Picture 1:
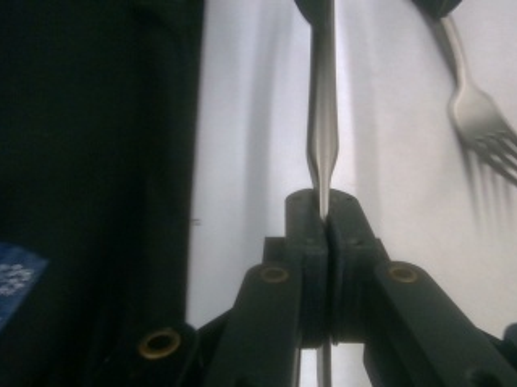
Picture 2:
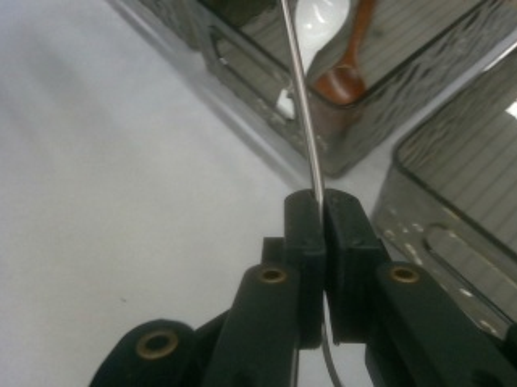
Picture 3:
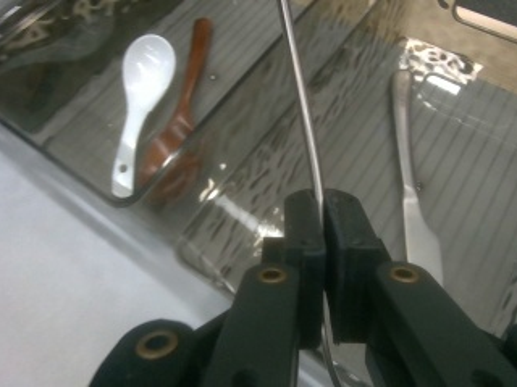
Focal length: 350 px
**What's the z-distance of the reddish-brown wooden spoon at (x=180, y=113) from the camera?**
26.5 centimetres

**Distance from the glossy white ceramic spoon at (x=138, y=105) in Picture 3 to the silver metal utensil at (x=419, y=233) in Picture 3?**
22.1 centimetres

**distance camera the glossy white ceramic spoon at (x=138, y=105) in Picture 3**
27.3 centimetres

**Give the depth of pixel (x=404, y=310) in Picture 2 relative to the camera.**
5.8 centimetres

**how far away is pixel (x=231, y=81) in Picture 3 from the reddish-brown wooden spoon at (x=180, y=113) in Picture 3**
5.6 centimetres

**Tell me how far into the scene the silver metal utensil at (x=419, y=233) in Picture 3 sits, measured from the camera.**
21.6 centimetres

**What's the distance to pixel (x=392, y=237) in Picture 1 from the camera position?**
14.7 centimetres

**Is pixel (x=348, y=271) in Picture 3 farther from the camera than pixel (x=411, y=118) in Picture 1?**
no

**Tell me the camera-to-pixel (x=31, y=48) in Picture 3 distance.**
25.2 centimetres

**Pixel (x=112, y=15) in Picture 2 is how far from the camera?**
33.8 centimetres

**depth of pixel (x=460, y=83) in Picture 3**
26.4 centimetres

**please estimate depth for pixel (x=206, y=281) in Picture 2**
21.8 centimetres

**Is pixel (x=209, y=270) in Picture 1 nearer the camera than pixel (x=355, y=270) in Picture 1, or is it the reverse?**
pixel (x=355, y=270) in Picture 1

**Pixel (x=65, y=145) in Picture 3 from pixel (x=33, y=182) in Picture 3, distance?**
3.6 centimetres

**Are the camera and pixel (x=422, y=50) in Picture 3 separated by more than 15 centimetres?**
yes

